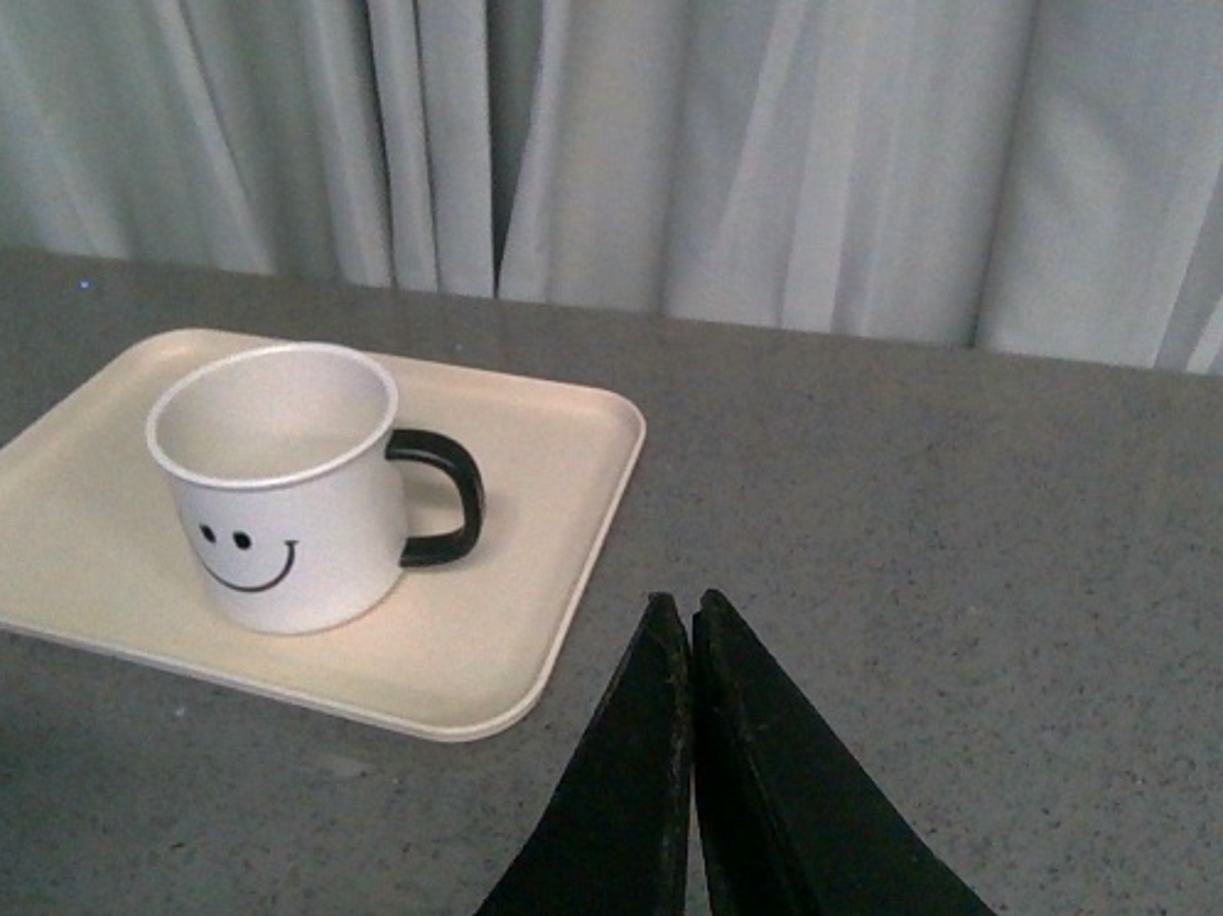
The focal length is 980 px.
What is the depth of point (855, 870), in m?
0.06
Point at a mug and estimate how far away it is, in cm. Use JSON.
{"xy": [273, 440], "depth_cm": 43.8}
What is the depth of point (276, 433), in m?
0.44
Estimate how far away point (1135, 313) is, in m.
0.55
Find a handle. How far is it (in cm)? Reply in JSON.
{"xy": [416, 445], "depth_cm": 38.6}
